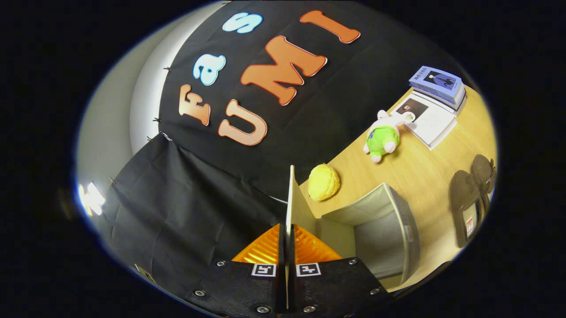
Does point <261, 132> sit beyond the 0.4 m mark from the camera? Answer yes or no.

Yes

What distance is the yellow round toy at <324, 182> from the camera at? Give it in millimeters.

597 mm

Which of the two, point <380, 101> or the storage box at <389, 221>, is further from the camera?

Point <380, 101>

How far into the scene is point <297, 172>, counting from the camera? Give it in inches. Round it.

41 in

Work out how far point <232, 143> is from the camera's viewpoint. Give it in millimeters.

928 mm

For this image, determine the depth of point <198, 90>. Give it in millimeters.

660 mm

